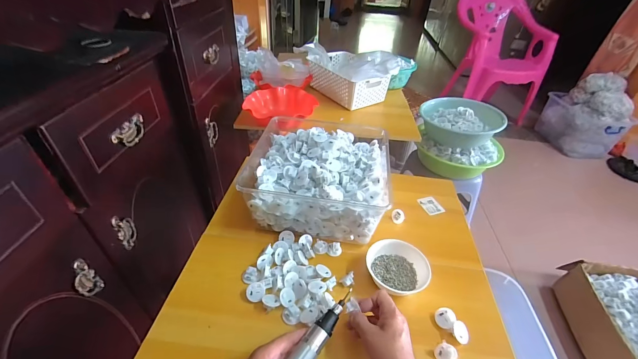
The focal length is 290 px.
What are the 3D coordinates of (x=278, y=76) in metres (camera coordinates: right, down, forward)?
(-0.141, -0.355, 1.010)

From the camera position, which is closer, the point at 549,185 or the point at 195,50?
the point at 195,50

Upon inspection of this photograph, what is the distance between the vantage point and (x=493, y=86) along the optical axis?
6.185 ft

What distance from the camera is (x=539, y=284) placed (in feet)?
3.611

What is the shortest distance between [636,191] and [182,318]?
2069mm

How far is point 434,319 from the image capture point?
516mm

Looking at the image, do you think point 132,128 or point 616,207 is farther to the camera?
point 616,207

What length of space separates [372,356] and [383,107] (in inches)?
33.32

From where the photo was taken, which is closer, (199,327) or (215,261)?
(199,327)

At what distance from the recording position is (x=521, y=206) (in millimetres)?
1549

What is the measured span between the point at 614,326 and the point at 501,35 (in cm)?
171.3

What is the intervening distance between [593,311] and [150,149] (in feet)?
4.382

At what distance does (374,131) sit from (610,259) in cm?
152.6

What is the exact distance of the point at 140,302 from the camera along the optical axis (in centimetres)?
67.0

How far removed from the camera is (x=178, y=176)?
2.497 ft

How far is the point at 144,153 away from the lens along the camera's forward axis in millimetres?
616

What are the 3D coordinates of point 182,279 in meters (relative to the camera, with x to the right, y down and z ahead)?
(-0.255, 0.187, 0.548)

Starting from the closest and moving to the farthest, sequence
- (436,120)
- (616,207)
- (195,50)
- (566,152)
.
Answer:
(195,50)
(436,120)
(616,207)
(566,152)

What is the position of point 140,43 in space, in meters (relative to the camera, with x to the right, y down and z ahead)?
(-0.328, -0.249, 0.537)

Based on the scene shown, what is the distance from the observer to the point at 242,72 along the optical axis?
1220 millimetres

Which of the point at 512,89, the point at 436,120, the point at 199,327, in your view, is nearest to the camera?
the point at 199,327

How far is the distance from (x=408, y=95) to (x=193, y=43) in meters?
1.109

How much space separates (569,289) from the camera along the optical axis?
1.007 metres
